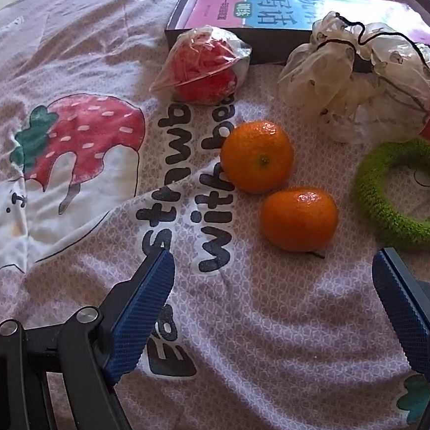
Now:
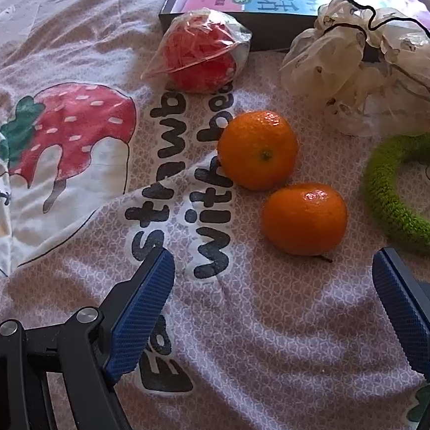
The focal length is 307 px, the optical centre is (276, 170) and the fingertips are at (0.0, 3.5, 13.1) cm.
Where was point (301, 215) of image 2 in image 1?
[294, 215]
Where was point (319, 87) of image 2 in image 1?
[313, 98]
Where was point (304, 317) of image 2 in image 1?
[298, 307]
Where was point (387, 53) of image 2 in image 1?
[376, 66]
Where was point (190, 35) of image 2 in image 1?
[194, 52]
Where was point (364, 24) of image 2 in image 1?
[354, 39]
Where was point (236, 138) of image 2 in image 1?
[236, 146]
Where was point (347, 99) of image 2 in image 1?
[338, 109]
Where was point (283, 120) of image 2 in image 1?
[280, 130]
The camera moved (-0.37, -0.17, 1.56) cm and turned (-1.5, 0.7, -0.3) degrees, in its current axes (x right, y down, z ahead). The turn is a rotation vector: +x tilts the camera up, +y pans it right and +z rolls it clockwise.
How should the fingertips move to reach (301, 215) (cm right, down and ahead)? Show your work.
Match in image 1: (294, 215)
Lens distortion: too large to triangulate
Depth by eye ≈ 12.7 cm
Right of the camera = (x - centre x) * depth / focal length = (301 - 276) * 12.7 / 307 = 1.0 cm
Down from the camera = (y - centre y) * depth / focal length = (215 - 170) * 12.7 / 307 = 1.9 cm
From the fingertips = (right, down, depth) - fingertips = (1.0, 1.9, 12.7) - (0.0, 3.5, 13.1) = (1.0, -1.6, -0.4) cm
Would the fingertips close on that exact spot? maybe
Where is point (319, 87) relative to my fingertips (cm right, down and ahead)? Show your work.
Match in image 1: (313, 98)
Lens distortion: small
With the camera's turn undone = (313, 98) rotated by (1.5, -0.7, 0.3) degrees = (310, 90)
Shift in x = 310 - 319 = -9 px, too small to triangulate
Depth by eye ≈ 15.5 cm
Right of the camera = (x - centre x) * depth / focal length = (319 - 276) * 15.5 / 307 = 2.2 cm
Down from the camera = (y - centre y) * depth / focal length = (87 - 170) * 15.5 / 307 = -4.2 cm
From the fingertips = (right, down, depth) - fingertips = (2.2, -4.2, 15.5) - (0.0, 3.5, 13.1) = (2.2, -7.7, 2.4) cm
Would the fingertips close on that exact spot? no
